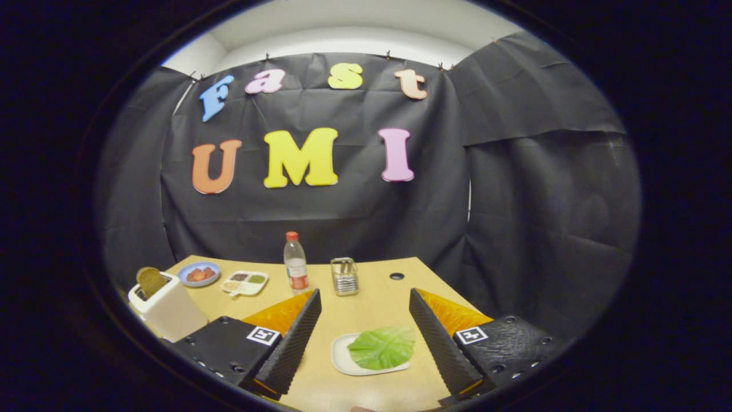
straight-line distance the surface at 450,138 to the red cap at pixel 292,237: 91.2 centimeters
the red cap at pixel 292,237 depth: 45.7 centimeters
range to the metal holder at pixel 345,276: 50.5 centimeters
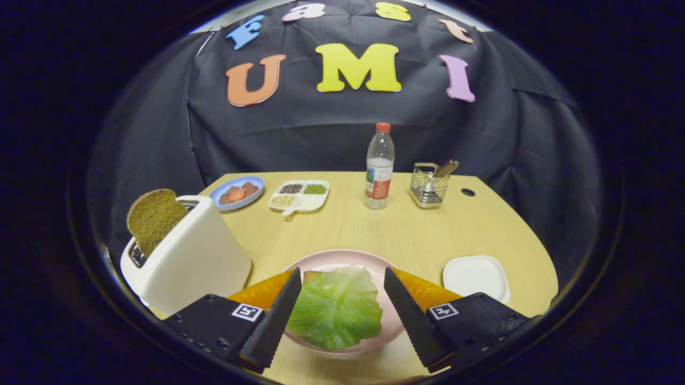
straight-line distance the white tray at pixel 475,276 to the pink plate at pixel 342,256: 25.5 centimeters
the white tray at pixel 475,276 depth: 21.2 centimeters
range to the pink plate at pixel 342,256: 27.1 centimeters
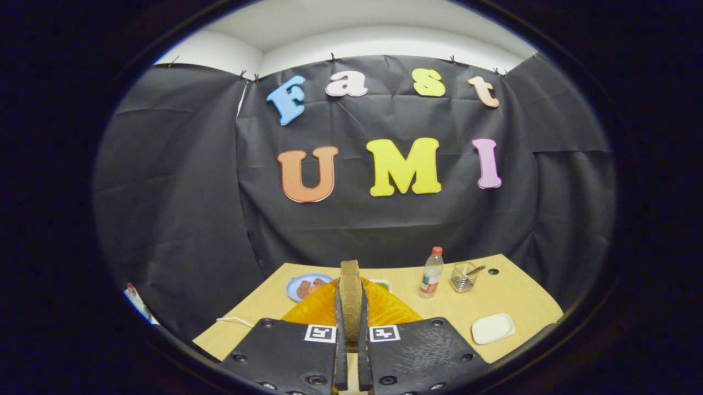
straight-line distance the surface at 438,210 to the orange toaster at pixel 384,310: 84.3 centimeters
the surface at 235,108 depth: 70.5 centimeters
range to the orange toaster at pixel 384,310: 8.5 centimeters
